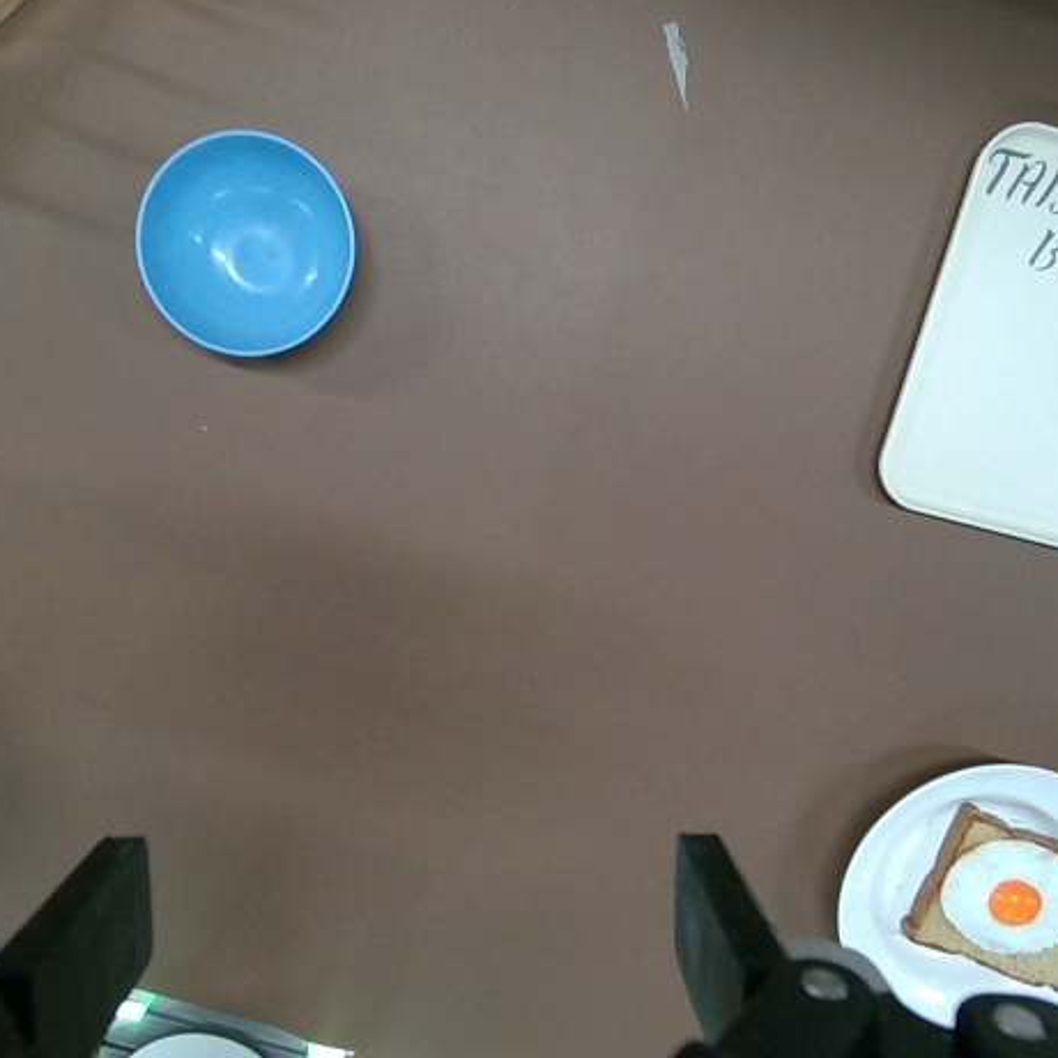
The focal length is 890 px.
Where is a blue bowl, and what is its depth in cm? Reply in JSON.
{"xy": [247, 240], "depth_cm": 57.8}
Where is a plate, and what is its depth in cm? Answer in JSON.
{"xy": [1033, 799], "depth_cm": 64.1}
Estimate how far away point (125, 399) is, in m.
0.608
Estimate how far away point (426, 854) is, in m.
0.667
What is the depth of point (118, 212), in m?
0.588
